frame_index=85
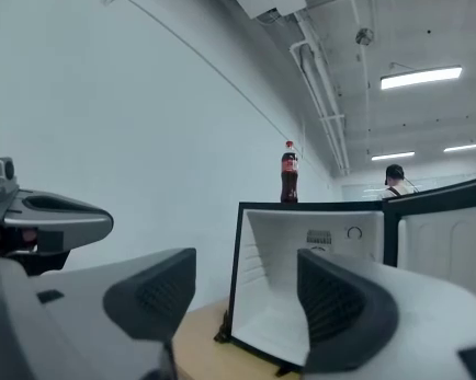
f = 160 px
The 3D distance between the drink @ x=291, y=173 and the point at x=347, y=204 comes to 24 centimeters.
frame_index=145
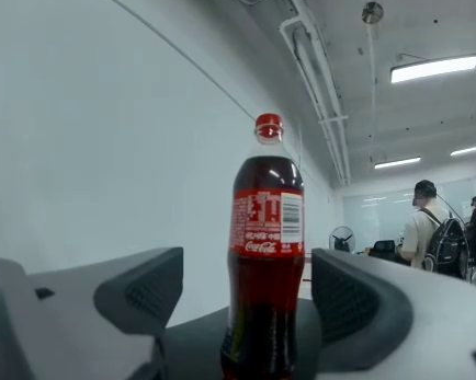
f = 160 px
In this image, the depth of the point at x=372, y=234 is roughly 432 centimeters.
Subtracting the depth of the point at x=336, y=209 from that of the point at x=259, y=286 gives -495 centimeters.
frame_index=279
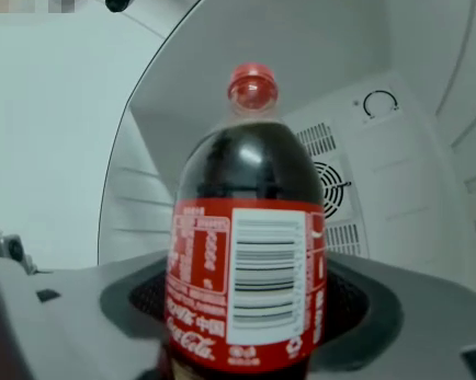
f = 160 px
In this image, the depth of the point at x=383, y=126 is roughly 16 centimeters.
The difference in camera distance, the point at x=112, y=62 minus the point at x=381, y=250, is 35 centimeters.
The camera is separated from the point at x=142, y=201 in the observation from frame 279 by 21 centimeters.
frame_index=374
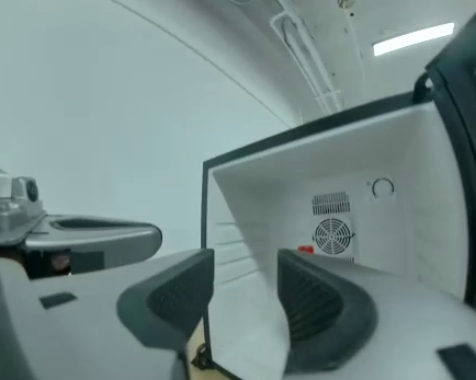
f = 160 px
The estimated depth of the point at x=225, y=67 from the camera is 106 centimeters.
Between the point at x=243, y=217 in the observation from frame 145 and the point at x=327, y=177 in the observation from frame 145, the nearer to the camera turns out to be the point at x=243, y=217 in the observation from frame 145.
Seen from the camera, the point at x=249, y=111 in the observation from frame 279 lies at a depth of 9 centimeters.
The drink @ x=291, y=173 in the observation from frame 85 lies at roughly 56 centimeters from the camera.
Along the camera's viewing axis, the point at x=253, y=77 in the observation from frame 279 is 9 centimeters out.
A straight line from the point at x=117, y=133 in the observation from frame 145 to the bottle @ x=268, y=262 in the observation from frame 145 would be 56 centimeters long.
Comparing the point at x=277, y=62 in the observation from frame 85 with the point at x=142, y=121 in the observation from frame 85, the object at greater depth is the point at x=277, y=62 in the observation from frame 85.
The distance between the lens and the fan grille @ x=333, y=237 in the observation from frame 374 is 35 centimeters.
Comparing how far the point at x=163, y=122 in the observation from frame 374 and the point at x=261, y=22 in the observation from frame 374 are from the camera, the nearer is the point at x=163, y=122 in the observation from frame 374.
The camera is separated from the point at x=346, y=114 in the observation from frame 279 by 19 centimeters.
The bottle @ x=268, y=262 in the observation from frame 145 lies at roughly 11 centimeters from the camera.
